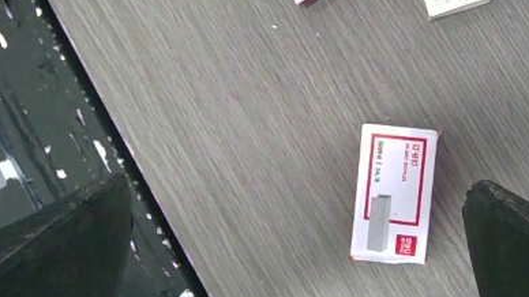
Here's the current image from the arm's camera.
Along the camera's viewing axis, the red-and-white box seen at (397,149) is 286 millimeters out.
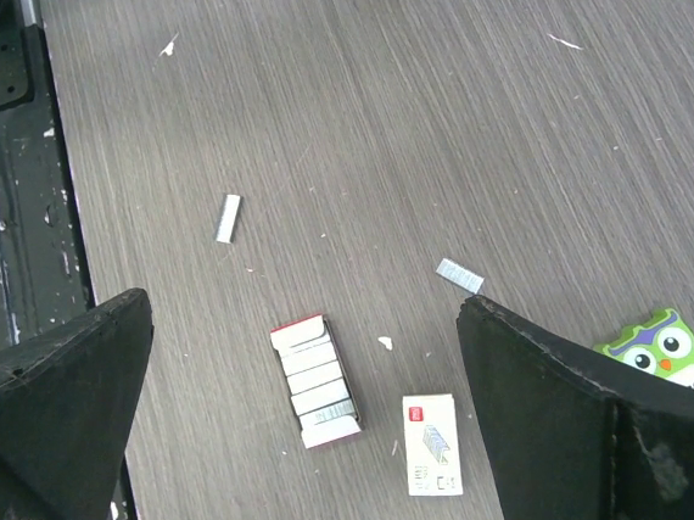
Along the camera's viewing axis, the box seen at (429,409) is 313 millimeters out.
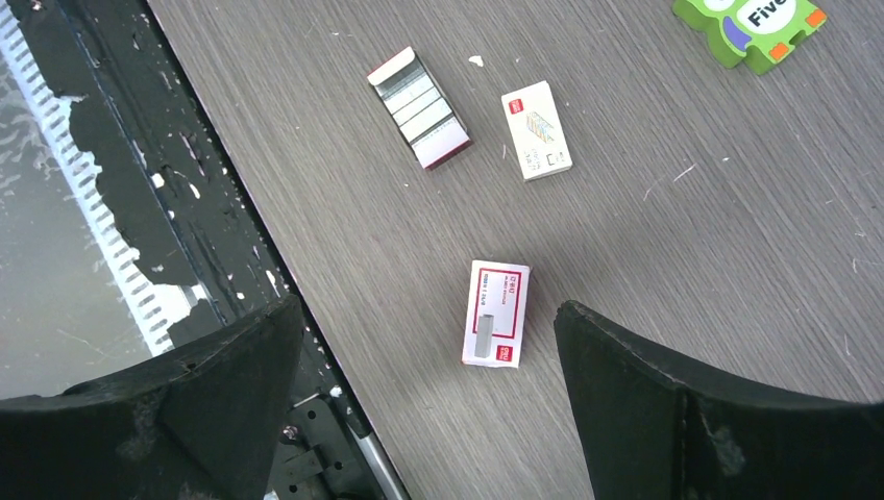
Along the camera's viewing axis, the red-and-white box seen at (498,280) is 287 millimeters out.
